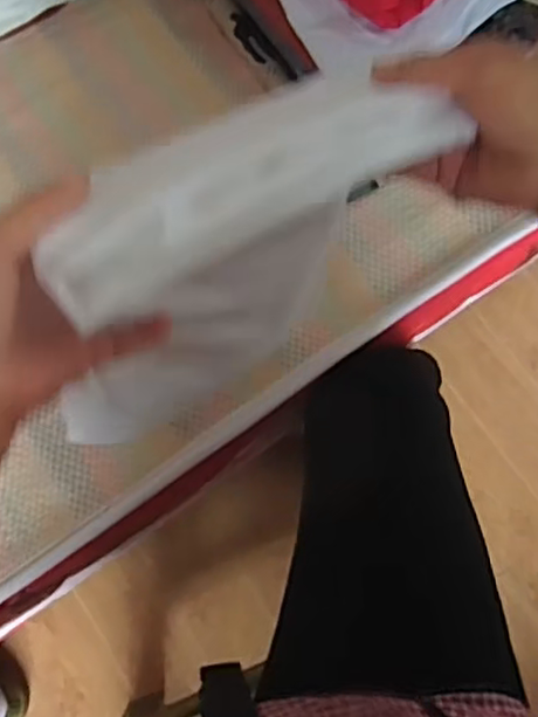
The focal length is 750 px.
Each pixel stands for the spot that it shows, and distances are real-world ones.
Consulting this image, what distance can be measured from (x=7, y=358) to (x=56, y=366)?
3.0cm

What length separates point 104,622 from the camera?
41.18 inches

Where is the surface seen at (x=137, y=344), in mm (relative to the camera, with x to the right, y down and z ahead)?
(-70, -8, 389)

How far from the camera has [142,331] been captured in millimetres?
381

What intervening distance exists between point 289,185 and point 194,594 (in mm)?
823

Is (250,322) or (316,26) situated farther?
(316,26)

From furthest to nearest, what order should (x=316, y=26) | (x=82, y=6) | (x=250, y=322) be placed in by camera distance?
(x=82, y=6) > (x=316, y=26) > (x=250, y=322)

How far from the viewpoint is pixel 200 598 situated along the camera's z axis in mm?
1040

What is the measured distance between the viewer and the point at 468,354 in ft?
3.575

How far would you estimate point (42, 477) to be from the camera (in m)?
0.653

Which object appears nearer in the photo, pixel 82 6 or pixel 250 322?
pixel 250 322

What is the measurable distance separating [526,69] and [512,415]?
0.817 m

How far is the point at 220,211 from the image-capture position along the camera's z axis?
1.040ft

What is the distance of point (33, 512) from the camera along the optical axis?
2.134 ft

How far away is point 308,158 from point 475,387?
0.820m

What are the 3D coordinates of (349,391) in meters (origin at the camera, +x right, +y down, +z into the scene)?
(0.096, 0.036, 0.924)

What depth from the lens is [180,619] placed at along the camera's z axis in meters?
1.041

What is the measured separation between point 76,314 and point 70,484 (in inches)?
14.71

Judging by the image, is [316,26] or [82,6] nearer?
[316,26]

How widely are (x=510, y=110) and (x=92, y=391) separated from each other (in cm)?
31.5

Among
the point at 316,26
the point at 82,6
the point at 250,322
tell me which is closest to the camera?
the point at 250,322

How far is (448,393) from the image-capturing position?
3.565ft

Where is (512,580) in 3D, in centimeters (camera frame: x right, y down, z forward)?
(32.9, 29.7, 107.0)
